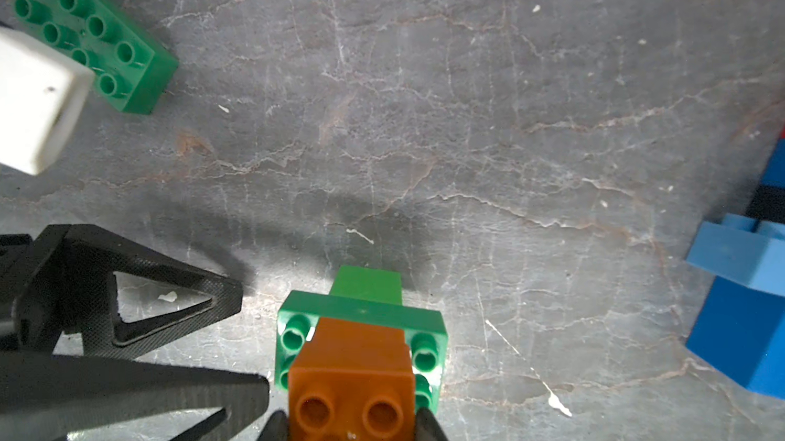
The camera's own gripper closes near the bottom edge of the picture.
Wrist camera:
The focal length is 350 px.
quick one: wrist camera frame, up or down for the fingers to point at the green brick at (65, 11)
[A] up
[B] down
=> A
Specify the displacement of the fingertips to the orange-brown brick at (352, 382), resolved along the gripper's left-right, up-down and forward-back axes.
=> Left: 0.0 cm; up: 1.8 cm; back: 0.2 cm.
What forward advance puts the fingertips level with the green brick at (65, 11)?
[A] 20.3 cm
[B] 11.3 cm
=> B
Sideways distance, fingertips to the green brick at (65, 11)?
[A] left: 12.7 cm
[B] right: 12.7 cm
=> A
